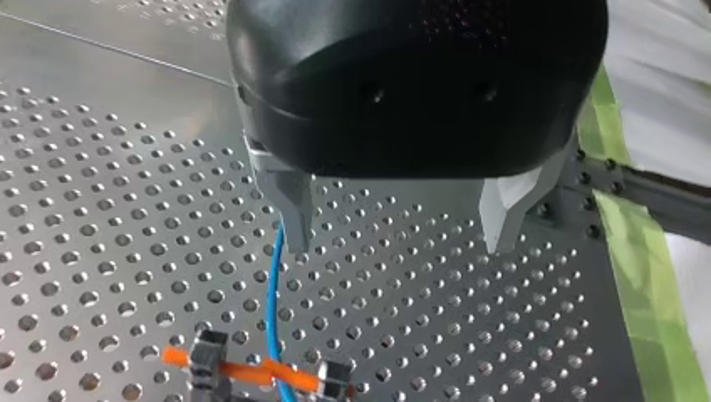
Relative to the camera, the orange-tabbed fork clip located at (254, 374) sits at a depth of 10.2 cm.
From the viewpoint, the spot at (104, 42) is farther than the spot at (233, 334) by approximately 11.8 cm.
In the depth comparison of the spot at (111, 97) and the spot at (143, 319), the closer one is the spot at (143, 319).
